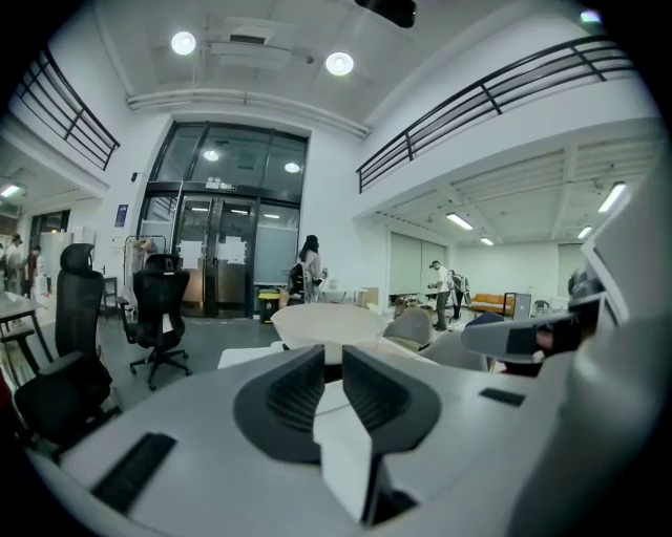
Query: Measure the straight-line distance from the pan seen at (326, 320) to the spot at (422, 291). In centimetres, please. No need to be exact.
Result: 508cm
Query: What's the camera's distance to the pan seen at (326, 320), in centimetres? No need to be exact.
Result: 50cm
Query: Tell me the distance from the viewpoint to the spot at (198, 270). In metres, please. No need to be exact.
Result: 2.48m
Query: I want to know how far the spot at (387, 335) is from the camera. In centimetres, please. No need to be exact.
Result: 126cm
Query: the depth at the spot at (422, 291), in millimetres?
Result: 4655mm
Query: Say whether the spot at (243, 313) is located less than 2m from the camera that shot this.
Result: no
